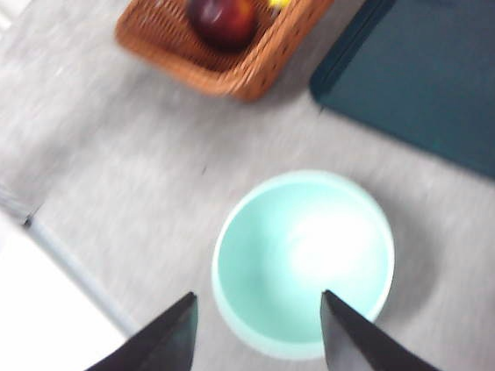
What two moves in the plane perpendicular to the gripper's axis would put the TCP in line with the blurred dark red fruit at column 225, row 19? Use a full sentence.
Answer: Before approaching the blurred dark red fruit at column 225, row 19, the arm must first move 0.029 meters to the left and 0.102 meters up.
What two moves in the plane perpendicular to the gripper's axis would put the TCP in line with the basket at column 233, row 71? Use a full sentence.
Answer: Before approaching the basket at column 233, row 71, the arm must first move 0.019 meters to the left and 0.060 meters up.
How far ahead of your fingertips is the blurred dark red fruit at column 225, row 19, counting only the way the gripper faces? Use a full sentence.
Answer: The approach depth from the fingertips to the blurred dark red fruit at column 225, row 19 is about 0.292 meters.
